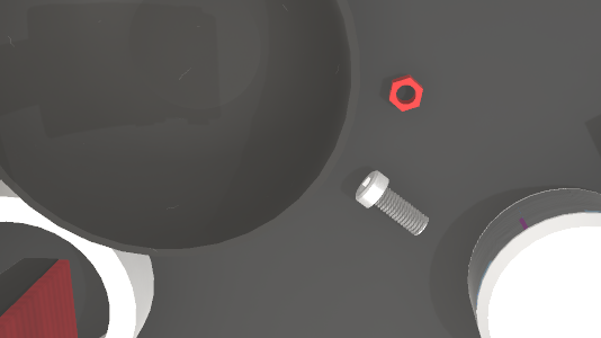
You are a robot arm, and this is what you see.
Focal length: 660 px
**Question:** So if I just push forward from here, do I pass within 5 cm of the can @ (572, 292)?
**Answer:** nope

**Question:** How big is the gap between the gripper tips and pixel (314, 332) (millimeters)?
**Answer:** It measures 211 mm.

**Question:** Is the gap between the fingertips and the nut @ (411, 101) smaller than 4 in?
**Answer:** nope

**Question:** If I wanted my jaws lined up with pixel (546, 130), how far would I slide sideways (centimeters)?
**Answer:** Approximately 7.1 cm right.

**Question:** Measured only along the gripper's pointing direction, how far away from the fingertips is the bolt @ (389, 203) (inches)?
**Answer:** 6.4 in from the fingertips.

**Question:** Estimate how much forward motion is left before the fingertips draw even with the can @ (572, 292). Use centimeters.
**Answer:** 14.2 cm from the fingertips.

